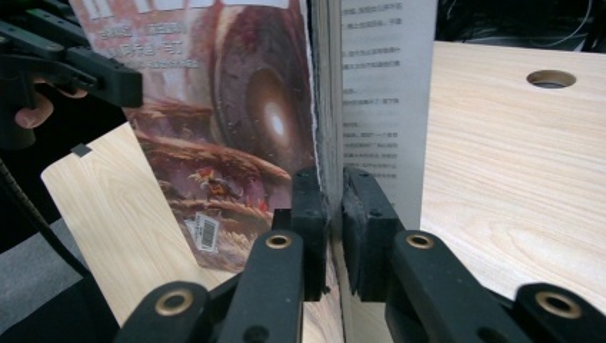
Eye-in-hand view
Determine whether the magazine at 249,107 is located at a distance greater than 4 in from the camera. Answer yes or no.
yes
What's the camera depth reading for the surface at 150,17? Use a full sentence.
Seen from the camera, the surface at 150,17 lies at a depth of 6 in.
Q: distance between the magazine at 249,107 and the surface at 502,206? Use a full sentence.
The surface at 502,206 lies at a distance from the magazine at 249,107 of about 9 in.
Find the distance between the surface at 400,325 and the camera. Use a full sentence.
Seen from the camera, the surface at 400,325 lies at a depth of 3 in.
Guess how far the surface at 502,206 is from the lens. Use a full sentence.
From the viewpoint of this photo, the surface at 502,206 is 10 in away.
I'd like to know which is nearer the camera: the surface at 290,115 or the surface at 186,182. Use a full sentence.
Comparing how far the surface at 290,115 and the surface at 186,182 are from the camera, the nearer is the surface at 290,115.
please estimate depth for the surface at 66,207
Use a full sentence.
The picture puts the surface at 66,207 at a depth of 16 in.
